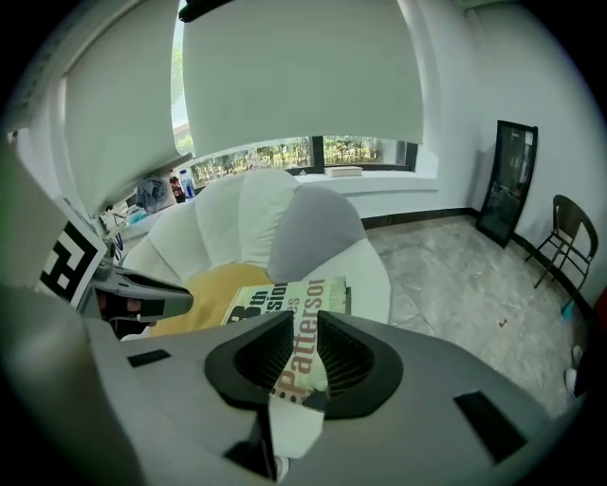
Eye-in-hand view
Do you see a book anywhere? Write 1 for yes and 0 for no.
1
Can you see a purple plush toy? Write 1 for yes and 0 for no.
0
